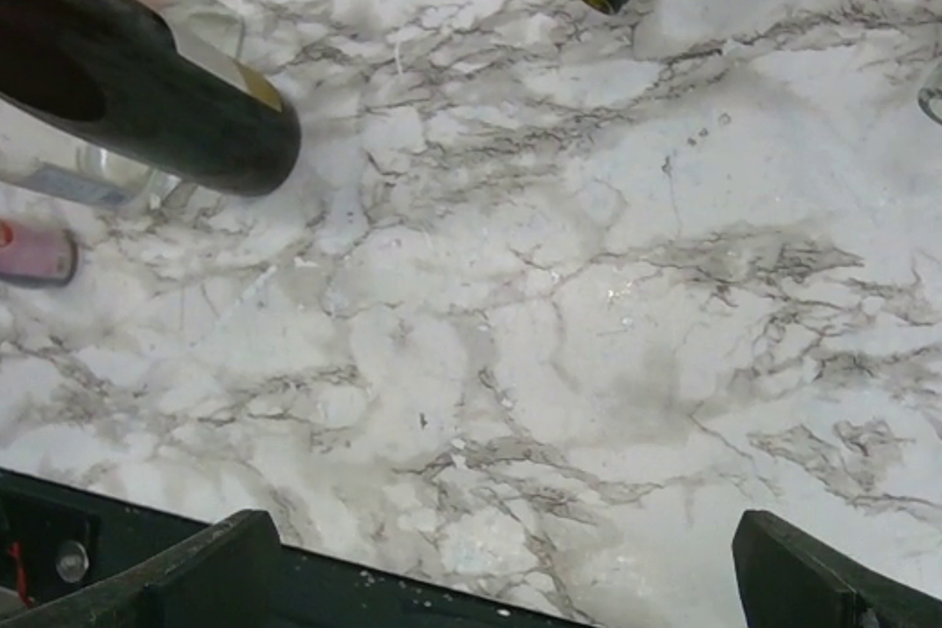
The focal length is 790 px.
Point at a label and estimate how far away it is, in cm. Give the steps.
Position in the image: (55, 181)
Edge pixels: (30, 173), (123, 203)
Apparent size = sqrt((123 - 30)^2 + (203 - 173)^2) = 98 px
True size ≈ 5.7 cm
Distance = focal length * true size / apparent size = 790 * 5.7 / 98 = 45.9 cm
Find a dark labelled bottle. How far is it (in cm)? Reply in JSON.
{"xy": [76, 55], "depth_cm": 35.5}
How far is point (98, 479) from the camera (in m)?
0.547
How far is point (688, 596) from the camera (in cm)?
40.5
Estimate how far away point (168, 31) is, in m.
0.392
